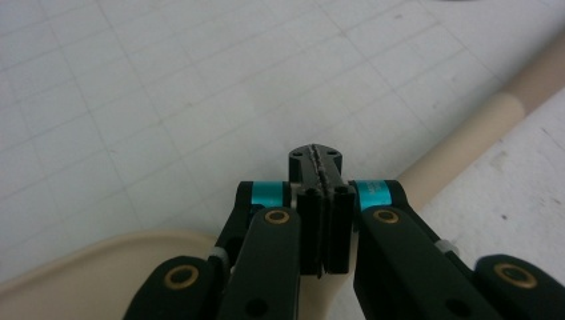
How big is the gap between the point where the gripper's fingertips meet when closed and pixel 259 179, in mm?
18

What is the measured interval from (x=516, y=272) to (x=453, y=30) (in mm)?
133

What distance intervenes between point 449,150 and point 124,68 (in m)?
0.145

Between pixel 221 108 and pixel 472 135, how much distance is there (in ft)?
0.352

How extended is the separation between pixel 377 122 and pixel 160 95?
0.094 metres

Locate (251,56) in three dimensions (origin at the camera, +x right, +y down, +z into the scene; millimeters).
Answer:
(-14, -48, 134)

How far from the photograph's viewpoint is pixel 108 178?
0.363 feet

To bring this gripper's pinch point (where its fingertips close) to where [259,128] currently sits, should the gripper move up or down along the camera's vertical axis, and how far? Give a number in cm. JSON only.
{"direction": "up", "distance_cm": 1.9}

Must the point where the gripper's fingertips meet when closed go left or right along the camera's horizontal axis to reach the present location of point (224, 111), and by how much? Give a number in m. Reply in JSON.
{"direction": "left", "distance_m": 0.033}

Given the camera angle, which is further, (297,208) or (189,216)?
(189,216)

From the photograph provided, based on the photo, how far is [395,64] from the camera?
13.6 centimetres

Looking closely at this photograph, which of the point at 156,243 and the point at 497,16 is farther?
the point at 497,16

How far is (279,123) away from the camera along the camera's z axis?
4.80 inches

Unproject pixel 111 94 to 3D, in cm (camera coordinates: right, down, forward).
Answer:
(-7.4, -2.8, 12.4)

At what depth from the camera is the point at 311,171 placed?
82 millimetres

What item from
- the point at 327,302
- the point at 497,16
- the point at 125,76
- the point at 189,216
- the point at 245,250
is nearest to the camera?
the point at 245,250

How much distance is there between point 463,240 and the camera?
10.8cm

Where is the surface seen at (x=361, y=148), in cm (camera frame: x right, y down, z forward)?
(3.3, -0.4, 11.9)

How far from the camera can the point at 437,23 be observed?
0.146 metres

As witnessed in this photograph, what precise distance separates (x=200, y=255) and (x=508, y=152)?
13.0 cm

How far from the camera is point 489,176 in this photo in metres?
0.117

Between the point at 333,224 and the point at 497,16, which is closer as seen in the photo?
the point at 333,224

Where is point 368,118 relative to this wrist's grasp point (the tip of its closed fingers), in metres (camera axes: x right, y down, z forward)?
(0.028, -0.024, 0.012)

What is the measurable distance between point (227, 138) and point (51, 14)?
0.109 meters

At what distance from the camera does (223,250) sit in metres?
0.066

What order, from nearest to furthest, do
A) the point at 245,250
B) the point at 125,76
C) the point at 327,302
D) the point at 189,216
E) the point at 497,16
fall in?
the point at 245,250 < the point at 327,302 < the point at 189,216 < the point at 125,76 < the point at 497,16

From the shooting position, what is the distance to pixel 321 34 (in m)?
0.141
